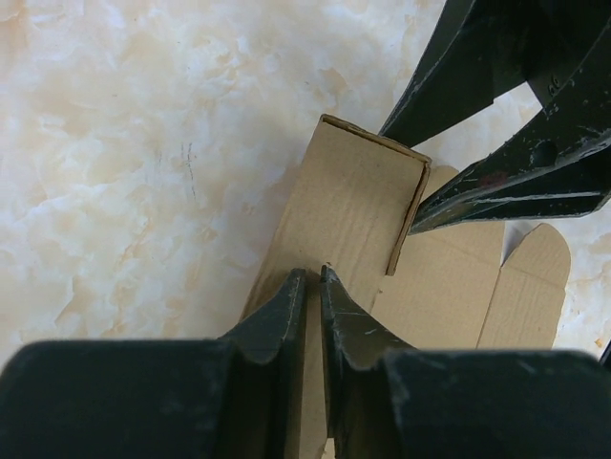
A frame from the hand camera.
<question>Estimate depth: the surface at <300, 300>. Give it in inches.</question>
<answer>4.5</answer>
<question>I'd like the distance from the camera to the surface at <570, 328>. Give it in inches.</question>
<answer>10.6</answer>
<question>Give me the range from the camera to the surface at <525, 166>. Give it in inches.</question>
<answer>4.7</answer>
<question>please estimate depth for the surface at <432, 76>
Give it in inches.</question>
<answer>6.1</answer>
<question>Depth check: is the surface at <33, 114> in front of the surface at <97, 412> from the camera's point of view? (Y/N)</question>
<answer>N.</answer>
